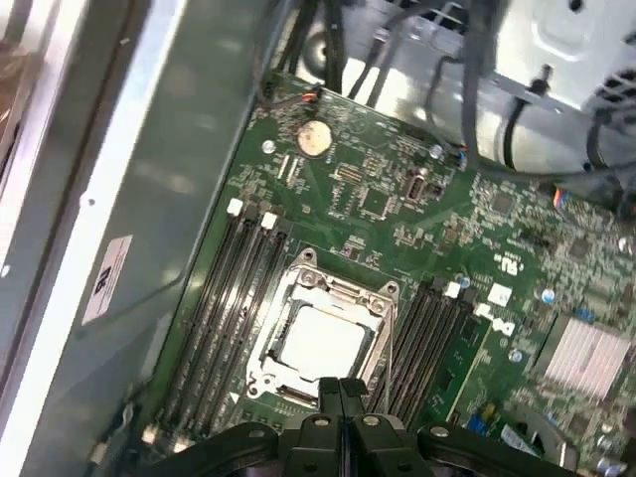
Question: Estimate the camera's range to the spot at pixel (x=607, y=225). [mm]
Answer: 250 mm

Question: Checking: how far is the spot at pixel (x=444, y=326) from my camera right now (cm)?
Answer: 25.0 cm

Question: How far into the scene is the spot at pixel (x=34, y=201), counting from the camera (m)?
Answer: 0.090 m

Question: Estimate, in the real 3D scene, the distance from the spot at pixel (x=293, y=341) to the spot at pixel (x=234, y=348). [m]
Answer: 0.038 m

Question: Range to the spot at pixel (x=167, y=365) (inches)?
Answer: 9.9 in

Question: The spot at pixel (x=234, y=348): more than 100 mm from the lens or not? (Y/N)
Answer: Y

